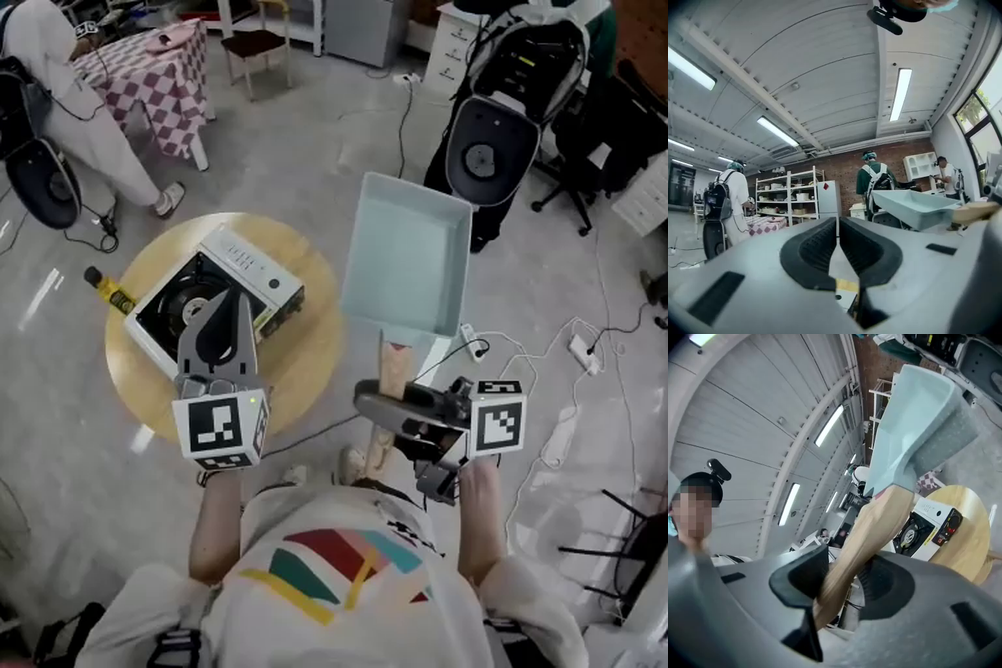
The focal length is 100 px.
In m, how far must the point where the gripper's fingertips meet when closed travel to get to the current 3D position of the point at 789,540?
4.68

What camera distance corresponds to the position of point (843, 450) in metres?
4.05

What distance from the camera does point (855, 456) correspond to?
4.68 metres

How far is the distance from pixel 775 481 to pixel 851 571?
8.073 feet

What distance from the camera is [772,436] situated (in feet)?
4.67

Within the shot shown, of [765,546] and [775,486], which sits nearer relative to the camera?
[775,486]

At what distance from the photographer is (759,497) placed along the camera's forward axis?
187.1cm

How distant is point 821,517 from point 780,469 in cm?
374.0

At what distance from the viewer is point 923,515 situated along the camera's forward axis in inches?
13.53

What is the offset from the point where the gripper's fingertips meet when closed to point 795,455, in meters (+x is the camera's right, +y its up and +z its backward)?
(-0.874, 1.031, -1.813)

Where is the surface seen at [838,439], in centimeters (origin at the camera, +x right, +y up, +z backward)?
(11.3, 238.8, -340.5)

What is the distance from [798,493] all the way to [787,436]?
68.67 inches

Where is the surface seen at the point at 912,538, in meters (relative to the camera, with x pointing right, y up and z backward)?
(0.352, -0.175, -0.355)

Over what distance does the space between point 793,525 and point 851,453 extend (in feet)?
14.24

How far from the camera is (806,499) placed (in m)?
3.74

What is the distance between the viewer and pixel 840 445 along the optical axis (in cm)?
364.1

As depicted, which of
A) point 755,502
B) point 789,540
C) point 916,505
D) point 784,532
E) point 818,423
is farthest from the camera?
point 789,540

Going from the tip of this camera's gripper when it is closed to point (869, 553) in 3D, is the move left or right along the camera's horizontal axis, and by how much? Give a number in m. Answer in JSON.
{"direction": "right", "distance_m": 0.030}

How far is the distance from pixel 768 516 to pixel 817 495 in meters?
2.18

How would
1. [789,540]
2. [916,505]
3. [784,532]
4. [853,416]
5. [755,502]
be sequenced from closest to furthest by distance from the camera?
[916,505] < [755,502] < [853,416] < [784,532] < [789,540]

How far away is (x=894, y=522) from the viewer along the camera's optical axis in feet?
0.25

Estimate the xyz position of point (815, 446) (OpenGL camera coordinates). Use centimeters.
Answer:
(-57.9, 156.8, -262.7)

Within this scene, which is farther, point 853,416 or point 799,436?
point 853,416

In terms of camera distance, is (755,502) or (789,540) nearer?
(755,502)

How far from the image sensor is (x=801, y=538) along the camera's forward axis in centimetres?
471.0

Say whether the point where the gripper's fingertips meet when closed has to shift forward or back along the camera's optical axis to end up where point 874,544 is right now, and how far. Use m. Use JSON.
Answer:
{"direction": "back", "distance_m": 0.031}

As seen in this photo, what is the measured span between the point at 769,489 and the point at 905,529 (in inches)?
97.55
